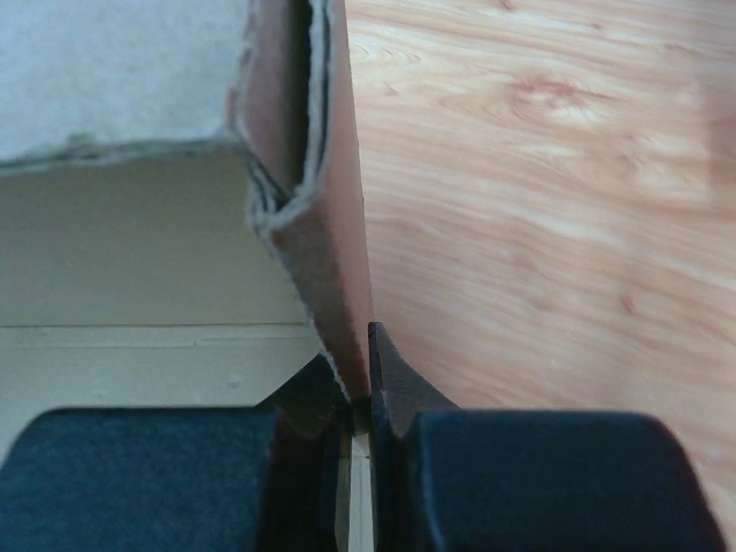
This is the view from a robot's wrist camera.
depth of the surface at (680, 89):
24.4 centimetres
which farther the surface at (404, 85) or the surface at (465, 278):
The surface at (404, 85)
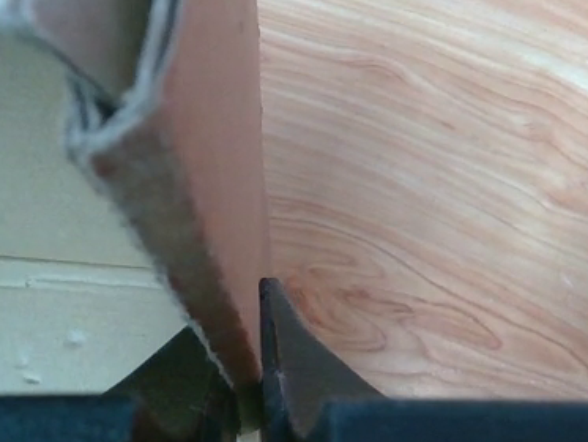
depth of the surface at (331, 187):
22.0 centimetres
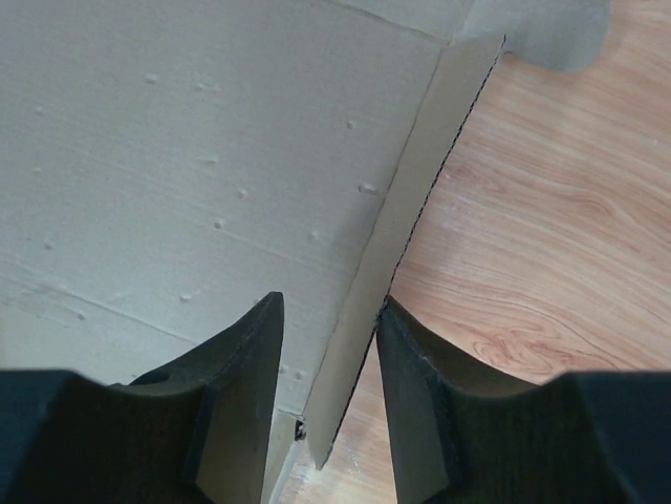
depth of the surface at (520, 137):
18.4 centimetres
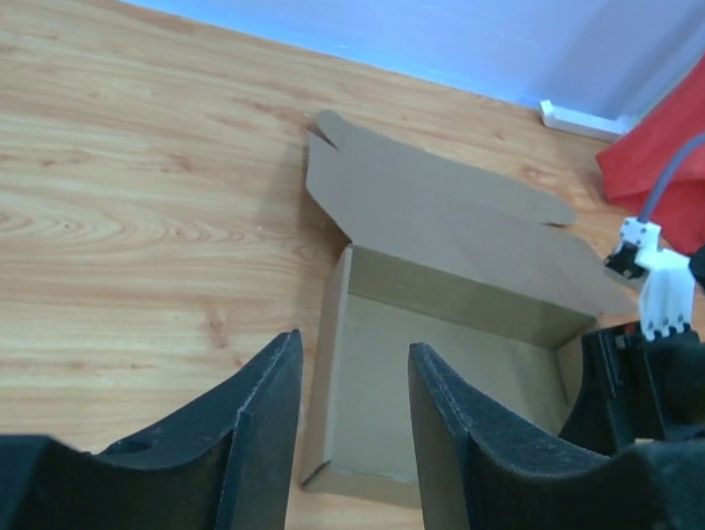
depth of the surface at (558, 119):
79.1 centimetres
